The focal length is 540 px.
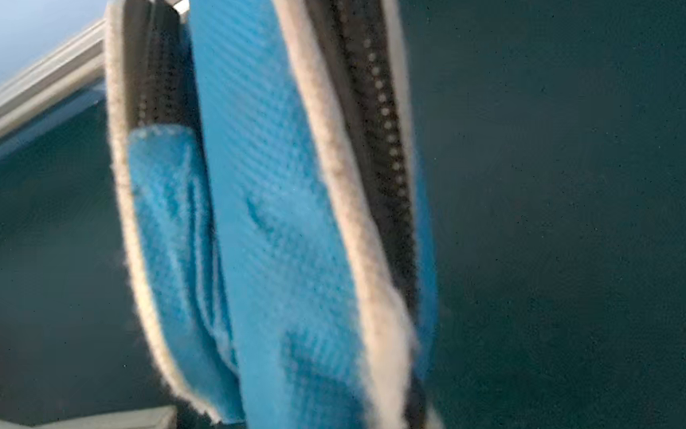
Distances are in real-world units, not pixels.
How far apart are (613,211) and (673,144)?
0.147 feet

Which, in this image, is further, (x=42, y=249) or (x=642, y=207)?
(x=42, y=249)

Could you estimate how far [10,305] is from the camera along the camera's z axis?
1.613 feet

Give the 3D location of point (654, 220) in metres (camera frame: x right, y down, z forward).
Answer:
(0.158, 0.002, 0.291)

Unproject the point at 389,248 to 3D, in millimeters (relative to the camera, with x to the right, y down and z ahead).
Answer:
(6, 4, 70)

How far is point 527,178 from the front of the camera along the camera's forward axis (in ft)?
1.067

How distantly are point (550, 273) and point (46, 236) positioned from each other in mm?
452

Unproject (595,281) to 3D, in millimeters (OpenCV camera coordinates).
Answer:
(129, 31, 292)

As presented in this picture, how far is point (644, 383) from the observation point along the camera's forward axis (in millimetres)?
269

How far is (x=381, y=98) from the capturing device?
0.072 m

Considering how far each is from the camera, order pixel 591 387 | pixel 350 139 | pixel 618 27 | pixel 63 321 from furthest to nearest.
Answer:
pixel 63 321 → pixel 618 27 → pixel 591 387 → pixel 350 139

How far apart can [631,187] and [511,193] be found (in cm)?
6.0

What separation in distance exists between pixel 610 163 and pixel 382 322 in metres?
0.281

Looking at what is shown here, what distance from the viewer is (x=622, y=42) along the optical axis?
330 millimetres

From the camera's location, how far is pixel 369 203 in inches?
2.73

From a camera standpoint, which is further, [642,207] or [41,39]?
[41,39]

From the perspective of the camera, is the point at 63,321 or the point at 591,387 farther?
the point at 63,321

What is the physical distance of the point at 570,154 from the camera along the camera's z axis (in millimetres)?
319

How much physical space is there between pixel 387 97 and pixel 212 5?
29mm

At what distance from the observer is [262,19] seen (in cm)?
6.9

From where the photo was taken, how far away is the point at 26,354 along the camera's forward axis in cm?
45.9

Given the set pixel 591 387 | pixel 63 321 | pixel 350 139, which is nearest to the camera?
pixel 350 139

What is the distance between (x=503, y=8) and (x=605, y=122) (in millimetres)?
106
